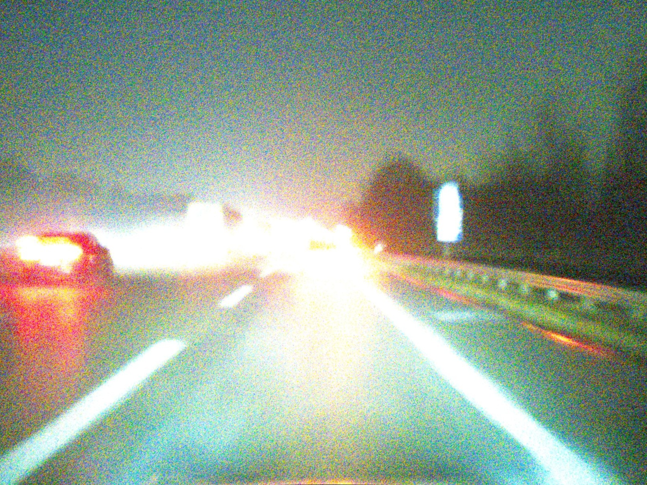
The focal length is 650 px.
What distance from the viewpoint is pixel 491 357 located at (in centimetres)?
868

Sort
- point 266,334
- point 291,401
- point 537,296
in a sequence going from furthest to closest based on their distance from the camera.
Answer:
point 537,296, point 266,334, point 291,401

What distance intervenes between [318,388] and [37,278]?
47.2 ft

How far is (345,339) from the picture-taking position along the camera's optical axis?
10.1 metres

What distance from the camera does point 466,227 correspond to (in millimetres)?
31852

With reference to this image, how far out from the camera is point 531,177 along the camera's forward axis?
84.2 ft

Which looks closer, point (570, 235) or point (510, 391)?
point (510, 391)

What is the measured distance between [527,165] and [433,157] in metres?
6.94

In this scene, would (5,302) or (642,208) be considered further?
(642,208)

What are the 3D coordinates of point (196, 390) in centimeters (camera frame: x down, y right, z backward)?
(141, -127, -652)

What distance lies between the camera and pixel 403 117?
104ft

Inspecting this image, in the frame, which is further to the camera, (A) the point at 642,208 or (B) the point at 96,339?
(A) the point at 642,208

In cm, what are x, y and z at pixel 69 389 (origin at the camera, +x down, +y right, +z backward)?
(140, -255, -657)

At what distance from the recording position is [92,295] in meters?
16.7

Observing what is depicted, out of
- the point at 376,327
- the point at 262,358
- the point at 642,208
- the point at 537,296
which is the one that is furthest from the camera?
the point at 642,208

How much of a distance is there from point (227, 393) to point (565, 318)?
26.6ft

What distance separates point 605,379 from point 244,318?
693cm

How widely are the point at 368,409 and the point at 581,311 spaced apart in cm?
860

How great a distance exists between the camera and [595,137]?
994 inches

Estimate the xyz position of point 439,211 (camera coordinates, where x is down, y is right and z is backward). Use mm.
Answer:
(-1441, 5702, -32026)

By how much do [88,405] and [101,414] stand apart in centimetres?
27

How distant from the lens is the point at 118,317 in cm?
1250

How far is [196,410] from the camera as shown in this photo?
6.00m
